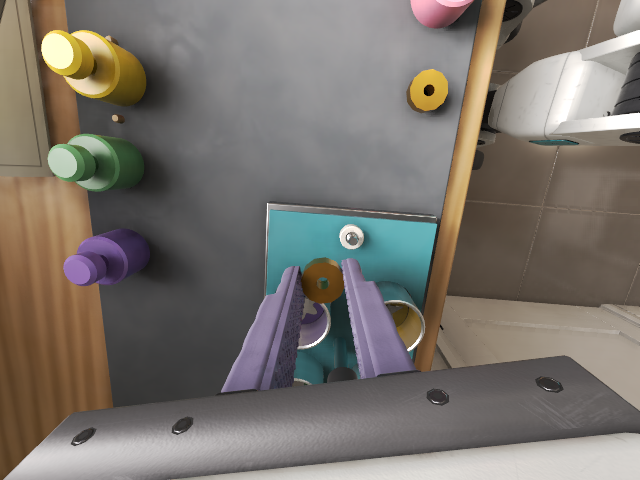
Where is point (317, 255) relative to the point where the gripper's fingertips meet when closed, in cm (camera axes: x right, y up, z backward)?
(-0.4, 1.4, -4.9)

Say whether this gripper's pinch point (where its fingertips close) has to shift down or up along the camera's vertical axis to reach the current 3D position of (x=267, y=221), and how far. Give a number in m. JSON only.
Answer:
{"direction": "up", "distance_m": 0.044}

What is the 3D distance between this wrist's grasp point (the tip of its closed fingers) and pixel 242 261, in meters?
0.108

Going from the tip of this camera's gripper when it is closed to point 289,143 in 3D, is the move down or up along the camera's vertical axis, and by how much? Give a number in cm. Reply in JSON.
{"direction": "up", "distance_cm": 11.2}

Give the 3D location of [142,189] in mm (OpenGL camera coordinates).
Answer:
(-163, 46, -266)

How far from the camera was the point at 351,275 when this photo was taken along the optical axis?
6.68 inches

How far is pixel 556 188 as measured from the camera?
1.110 m

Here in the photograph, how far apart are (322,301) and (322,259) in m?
0.029

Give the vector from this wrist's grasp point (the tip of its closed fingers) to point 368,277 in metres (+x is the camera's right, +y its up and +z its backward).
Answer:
(0.041, -0.006, -0.054)

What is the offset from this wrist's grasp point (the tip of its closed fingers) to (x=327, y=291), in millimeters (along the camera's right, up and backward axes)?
(3, -7, 11)

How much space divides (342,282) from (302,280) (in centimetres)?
2.7

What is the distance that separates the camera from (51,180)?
277mm

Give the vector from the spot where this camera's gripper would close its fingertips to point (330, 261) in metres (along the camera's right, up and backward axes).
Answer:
(0.005, 0.013, 0.010)

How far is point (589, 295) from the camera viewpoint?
1216 millimetres

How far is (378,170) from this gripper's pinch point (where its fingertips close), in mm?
115

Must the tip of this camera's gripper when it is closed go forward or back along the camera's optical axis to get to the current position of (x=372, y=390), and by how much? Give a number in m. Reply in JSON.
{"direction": "back", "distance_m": 0.138}

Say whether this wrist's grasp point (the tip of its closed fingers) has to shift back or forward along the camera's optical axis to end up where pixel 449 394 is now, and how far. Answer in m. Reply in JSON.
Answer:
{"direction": "back", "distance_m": 0.142}

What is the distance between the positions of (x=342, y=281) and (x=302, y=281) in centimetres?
2.7

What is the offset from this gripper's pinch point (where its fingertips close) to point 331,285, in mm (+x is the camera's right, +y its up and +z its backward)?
(5, -3, 12)

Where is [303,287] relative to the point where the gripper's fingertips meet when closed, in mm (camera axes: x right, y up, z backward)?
(-13, -5, 11)
